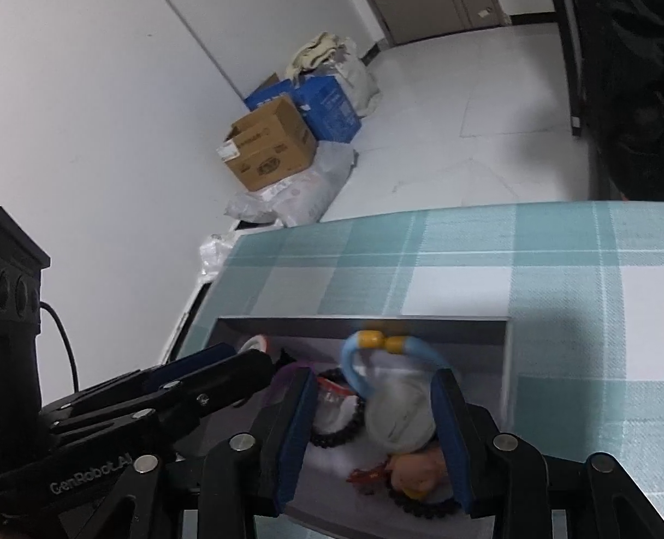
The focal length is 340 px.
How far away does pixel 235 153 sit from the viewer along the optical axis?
1.035 m

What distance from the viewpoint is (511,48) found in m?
1.283

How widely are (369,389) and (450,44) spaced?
215.1 centimetres

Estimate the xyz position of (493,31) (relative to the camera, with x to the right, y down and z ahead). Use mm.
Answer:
(931, -1508, 1523)

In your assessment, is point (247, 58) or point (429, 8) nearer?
point (247, 58)

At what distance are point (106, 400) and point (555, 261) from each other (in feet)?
0.895

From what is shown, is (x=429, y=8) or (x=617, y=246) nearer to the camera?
(x=617, y=246)

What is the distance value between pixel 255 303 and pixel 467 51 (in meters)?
1.871

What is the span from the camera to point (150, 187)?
0.927 meters

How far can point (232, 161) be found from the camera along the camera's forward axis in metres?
1.057

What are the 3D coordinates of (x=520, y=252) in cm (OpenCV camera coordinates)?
(12.3, -1.2, 19.7)

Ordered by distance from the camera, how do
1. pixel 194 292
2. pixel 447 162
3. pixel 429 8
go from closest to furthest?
pixel 447 162
pixel 194 292
pixel 429 8

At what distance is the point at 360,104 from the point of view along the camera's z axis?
1374 mm

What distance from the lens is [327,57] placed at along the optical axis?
1150 mm

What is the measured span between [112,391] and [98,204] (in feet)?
2.929

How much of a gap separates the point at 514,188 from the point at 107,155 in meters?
1.144

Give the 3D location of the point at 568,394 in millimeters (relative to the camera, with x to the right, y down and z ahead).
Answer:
(119, 63, 132)

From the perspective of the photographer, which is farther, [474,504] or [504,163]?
[504,163]

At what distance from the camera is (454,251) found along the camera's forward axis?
228mm

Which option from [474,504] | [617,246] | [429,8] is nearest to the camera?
[474,504]

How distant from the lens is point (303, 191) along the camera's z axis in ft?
3.361

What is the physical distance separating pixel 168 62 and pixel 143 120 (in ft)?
0.796

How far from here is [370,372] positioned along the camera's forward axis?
0.193 meters
